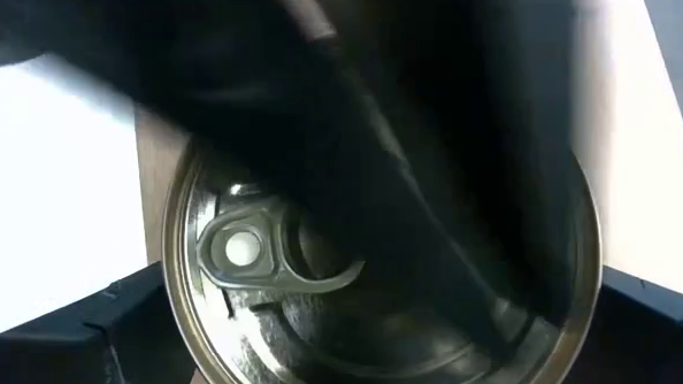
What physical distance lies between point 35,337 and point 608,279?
0.101 m

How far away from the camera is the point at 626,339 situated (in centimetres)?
6.9

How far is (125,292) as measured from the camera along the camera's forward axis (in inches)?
2.73

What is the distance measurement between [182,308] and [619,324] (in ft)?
0.271

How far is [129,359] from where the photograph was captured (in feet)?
0.206

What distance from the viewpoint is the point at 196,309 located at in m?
0.070

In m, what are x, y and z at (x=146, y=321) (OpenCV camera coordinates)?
(-0.036, 0.024, 0.068)

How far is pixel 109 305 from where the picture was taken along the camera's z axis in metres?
0.065

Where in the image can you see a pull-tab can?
(319, 296)

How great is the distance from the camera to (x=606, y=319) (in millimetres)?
72

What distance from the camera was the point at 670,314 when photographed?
0.063 m

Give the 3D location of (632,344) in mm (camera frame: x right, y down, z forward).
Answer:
(53, 28, 67)

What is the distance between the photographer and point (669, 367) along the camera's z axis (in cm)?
6.1
